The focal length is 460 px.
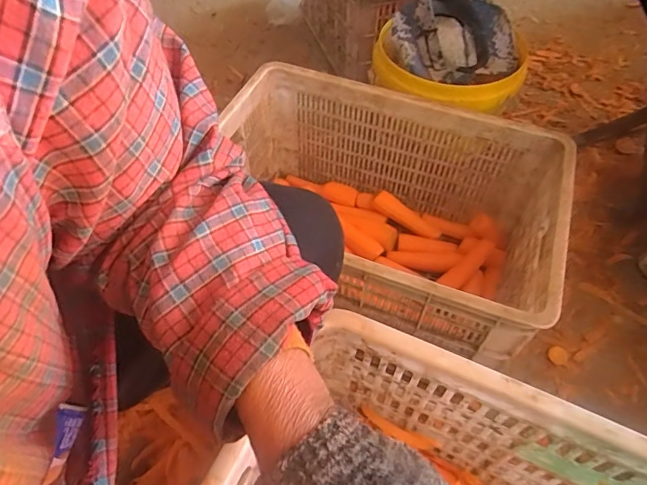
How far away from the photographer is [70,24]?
149 millimetres

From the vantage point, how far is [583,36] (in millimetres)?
1205

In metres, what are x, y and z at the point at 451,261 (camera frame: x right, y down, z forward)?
(0.226, 0.034, 0.819)

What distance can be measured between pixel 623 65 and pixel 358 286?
1.022 meters

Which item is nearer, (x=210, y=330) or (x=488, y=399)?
(x=210, y=330)

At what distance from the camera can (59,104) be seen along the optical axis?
174 millimetres

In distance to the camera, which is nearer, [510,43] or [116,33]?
[116,33]

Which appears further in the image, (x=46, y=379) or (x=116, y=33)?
(x=46, y=379)

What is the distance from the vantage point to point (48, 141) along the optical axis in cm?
18.4

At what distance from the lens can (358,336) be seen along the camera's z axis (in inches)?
17.85

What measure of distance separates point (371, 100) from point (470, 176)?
0.692ft

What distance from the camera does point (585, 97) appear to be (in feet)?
3.492

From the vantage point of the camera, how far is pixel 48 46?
0.148 meters

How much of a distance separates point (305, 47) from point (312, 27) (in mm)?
63

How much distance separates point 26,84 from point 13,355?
106 millimetres

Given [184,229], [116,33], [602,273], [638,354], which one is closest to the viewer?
[116,33]

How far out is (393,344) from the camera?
44.1 centimetres

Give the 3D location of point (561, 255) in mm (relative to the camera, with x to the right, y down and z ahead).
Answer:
(284, 15, 554)

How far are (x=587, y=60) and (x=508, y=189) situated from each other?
603mm

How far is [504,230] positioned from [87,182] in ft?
2.487

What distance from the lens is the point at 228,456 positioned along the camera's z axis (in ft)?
1.242

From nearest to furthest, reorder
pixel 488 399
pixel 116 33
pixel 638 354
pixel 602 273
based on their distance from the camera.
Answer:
1. pixel 116 33
2. pixel 488 399
3. pixel 638 354
4. pixel 602 273

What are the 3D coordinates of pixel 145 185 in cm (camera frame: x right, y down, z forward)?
(-9.6, -3.1, 25.1)
